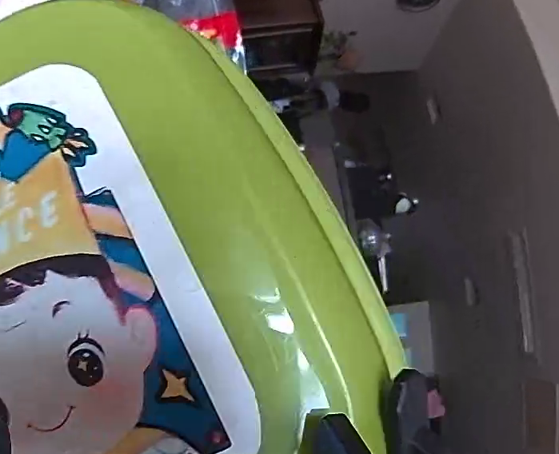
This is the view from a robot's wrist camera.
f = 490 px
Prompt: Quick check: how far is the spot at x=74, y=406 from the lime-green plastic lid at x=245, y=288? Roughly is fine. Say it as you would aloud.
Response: fifty-two millimetres

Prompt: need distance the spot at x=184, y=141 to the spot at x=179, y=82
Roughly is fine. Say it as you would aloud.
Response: nineteen millimetres

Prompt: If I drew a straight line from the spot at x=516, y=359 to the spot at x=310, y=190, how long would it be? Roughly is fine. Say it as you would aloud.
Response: three thousand two hundred fifteen millimetres

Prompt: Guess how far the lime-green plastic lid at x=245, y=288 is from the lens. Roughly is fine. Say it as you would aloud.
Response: one hundred twenty millimetres

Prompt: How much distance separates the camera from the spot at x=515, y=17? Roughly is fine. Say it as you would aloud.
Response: two thousand four hundred two millimetres

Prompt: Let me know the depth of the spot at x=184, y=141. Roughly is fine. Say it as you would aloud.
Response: one hundred twenty-nine millimetres

